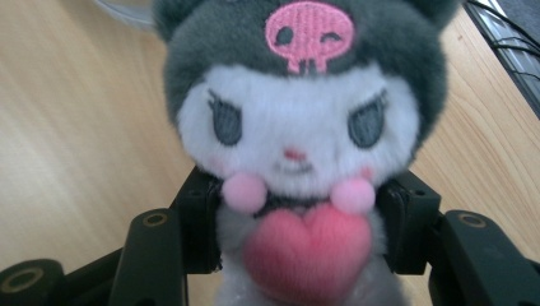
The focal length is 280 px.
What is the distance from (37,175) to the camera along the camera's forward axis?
22.4cm

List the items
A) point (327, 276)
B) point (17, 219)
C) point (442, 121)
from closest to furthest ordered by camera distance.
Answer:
point (327, 276) < point (17, 219) < point (442, 121)

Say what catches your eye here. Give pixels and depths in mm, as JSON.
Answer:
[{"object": "small plush toy", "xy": [299, 134], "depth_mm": 69}]

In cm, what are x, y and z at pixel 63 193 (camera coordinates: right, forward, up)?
(-16.9, 22.5, -3.3)

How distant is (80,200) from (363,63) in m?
0.247

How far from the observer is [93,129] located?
0.752 feet

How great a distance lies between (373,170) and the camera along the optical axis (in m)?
0.073

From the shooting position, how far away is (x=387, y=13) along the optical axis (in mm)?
66

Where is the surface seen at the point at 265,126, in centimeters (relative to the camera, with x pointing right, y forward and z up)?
(-0.1, 6.9, 0.6)

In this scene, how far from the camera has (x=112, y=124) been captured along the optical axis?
0.231 m

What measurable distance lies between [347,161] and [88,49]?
25.2 centimetres

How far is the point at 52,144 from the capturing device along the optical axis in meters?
0.226

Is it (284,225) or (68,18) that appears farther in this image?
(68,18)

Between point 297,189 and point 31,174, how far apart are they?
0.251m

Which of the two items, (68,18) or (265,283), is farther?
(68,18)

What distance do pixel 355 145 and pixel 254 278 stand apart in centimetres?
4.3

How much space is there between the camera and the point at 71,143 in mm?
227

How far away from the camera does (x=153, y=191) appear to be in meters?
0.231
